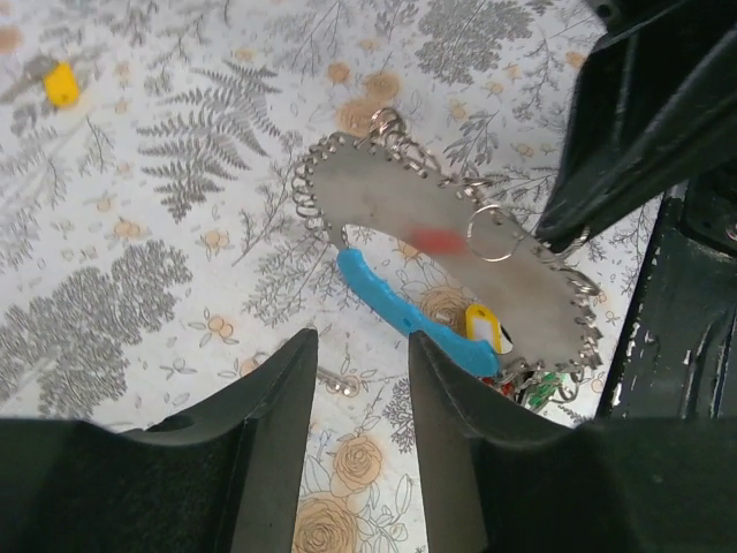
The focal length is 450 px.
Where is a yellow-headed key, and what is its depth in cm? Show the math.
Pixel: (60, 83)
Edge pixels: (46, 91), (75, 80)
Span in the image = sqrt((75 - 46)**2 + (91 - 80)**2) = 31 px
Real span ~ 2.2 cm
Distance from the camera = focal length * real span / span in the image = 450 * 2.2 / 31 = 31.9 cm
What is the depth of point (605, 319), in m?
0.30
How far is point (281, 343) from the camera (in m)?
0.27
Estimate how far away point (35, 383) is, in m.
0.25
